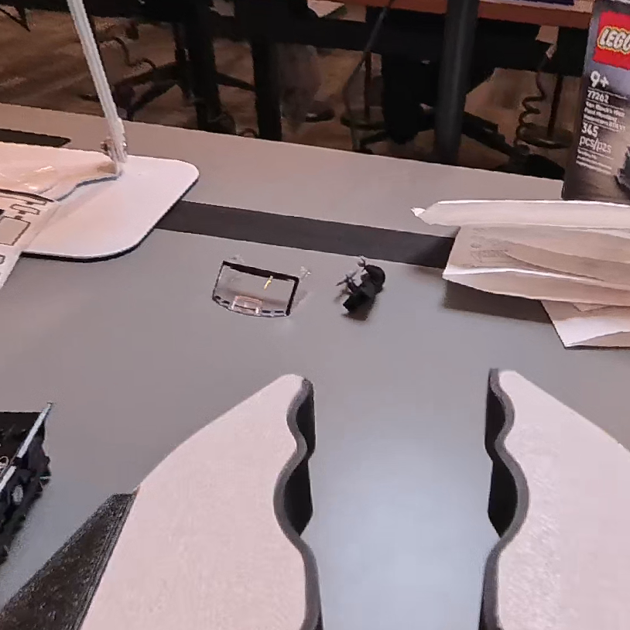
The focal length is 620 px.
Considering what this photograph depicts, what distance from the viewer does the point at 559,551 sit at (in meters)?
0.075

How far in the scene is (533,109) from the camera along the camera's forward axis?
9.303 feet

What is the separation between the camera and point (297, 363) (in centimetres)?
32.3

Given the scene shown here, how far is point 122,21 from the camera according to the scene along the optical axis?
14.824ft

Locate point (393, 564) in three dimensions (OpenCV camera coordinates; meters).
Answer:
(0.031, 0.093, 0.215)

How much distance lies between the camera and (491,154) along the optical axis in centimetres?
269.1

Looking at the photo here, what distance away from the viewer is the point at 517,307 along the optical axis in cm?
36.6

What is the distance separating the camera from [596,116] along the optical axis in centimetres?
44.5

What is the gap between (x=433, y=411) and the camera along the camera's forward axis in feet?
0.944

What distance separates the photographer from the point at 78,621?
0.073 meters
